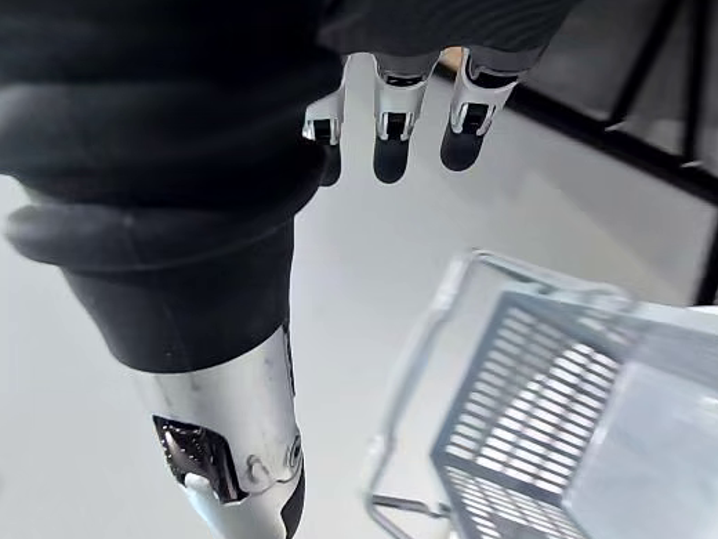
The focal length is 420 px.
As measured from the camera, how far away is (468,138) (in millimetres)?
188

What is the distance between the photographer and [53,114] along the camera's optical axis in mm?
46

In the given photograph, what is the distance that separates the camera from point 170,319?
66 millimetres

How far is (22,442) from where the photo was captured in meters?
0.666

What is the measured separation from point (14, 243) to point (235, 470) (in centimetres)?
5.8

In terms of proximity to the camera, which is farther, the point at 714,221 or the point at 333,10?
the point at 714,221

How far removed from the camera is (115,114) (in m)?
0.047

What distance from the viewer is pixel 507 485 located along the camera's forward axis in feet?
1.799

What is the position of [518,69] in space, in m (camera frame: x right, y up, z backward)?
(0.046, 0.058, -0.126)

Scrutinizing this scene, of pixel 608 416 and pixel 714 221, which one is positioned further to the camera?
pixel 714 221

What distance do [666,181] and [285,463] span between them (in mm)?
1104

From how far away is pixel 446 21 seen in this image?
73mm

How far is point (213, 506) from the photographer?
0.285ft

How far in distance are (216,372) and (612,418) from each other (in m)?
0.613

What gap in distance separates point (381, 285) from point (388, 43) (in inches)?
31.24

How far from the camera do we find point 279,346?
84 mm

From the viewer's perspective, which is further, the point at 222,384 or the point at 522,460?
the point at 522,460

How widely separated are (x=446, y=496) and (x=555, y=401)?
190mm

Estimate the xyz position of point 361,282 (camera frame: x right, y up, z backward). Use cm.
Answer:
(0.3, -2.7, -86.5)

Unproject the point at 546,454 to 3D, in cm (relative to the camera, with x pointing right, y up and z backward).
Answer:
(24.1, -23.9, -55.9)

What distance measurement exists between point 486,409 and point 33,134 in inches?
22.93

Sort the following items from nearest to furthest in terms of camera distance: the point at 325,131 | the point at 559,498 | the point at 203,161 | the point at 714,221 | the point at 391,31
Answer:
the point at 203,161
the point at 391,31
the point at 325,131
the point at 559,498
the point at 714,221

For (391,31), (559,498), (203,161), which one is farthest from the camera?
(559,498)
